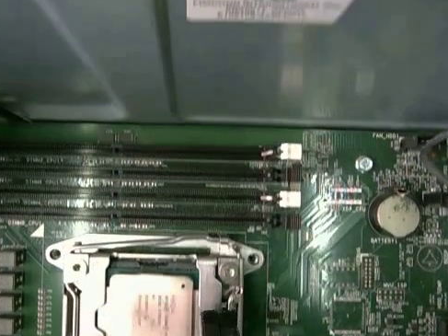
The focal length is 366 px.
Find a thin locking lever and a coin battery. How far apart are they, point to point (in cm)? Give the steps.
Thin locking lever: at (139, 244), depth ≈ 17.1 cm
Coin battery: at (394, 215), depth ≈ 16.7 cm
Gap across the image ≈ 11.9 cm
Depth gap = 17.1 − 16.7 = 0.4 cm
Distance = √(gap across the image² + depth gap²) = √(11.9² + 0.4²) = 11.9 cm
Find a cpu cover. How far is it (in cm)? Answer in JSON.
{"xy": [80, 271], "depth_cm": 16.7}
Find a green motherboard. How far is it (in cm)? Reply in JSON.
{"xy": [331, 258], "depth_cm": 17.2}
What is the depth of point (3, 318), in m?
0.166
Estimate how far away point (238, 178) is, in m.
0.171
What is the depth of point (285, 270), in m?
0.172
